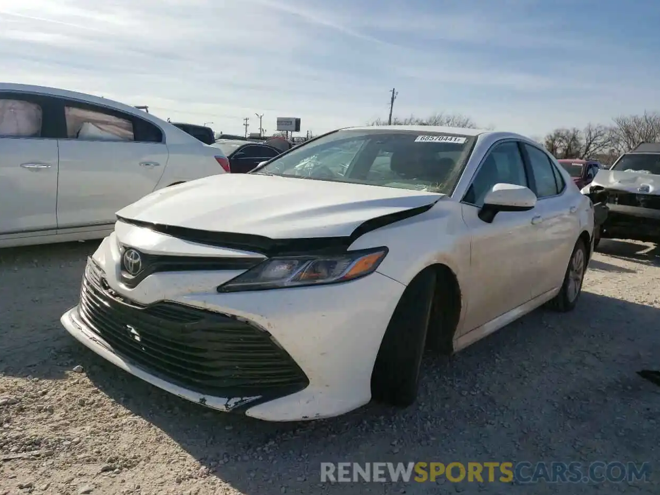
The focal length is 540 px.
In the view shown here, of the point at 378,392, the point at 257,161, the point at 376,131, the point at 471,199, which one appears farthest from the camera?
the point at 257,161

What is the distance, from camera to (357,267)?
2295 millimetres

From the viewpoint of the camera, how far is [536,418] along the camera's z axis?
2878 mm

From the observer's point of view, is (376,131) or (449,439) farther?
(376,131)

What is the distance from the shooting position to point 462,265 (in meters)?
2.88

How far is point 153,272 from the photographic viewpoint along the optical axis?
2.36 meters

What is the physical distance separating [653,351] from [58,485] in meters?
3.98

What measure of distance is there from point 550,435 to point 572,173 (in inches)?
534

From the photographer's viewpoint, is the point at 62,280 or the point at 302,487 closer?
the point at 302,487

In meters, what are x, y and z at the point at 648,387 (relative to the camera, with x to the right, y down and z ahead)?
(2.00, 0.88, 3.41)

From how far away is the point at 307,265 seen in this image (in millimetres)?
2234

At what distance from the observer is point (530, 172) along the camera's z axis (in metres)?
4.07

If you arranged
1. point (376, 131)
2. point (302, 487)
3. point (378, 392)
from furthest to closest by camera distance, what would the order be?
1. point (376, 131)
2. point (378, 392)
3. point (302, 487)

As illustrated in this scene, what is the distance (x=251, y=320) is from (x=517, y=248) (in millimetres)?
2003

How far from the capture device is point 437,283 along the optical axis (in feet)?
9.57

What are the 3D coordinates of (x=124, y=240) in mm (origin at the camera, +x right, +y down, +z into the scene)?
(-984, -33, 2602)

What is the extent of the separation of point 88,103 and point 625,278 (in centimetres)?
627

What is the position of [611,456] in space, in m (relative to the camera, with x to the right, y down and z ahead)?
(1.34, 0.99, 2.58)

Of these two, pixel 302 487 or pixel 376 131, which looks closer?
pixel 302 487

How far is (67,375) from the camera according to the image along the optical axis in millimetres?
2810

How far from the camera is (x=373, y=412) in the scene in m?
2.73

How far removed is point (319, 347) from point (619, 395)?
211 centimetres

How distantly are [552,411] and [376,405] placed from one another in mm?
994
